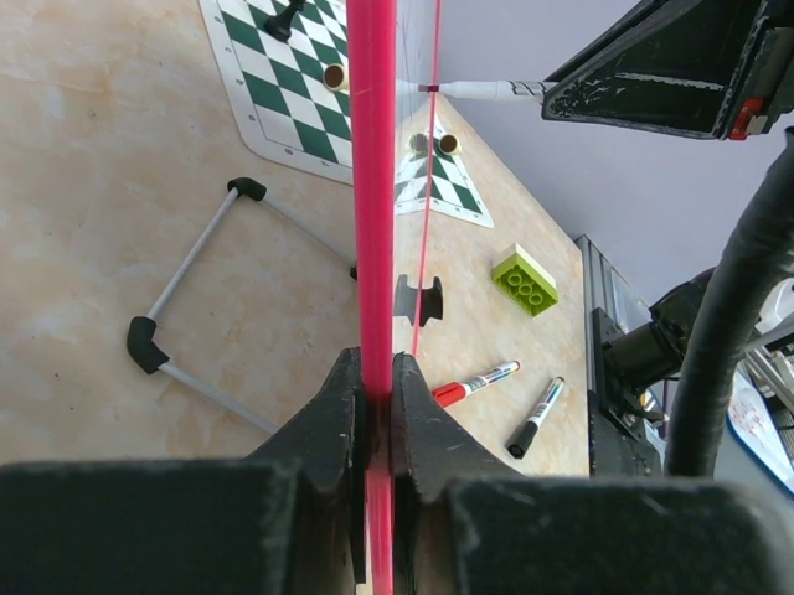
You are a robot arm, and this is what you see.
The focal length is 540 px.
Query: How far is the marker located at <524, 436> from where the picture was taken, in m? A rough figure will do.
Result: Around 0.40m
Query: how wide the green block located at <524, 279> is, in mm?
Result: Around 43mm
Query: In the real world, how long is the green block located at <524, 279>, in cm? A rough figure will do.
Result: Around 7cm
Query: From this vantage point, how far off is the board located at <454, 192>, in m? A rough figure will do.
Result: Around 0.58m
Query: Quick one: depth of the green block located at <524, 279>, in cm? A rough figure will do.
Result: Around 53cm
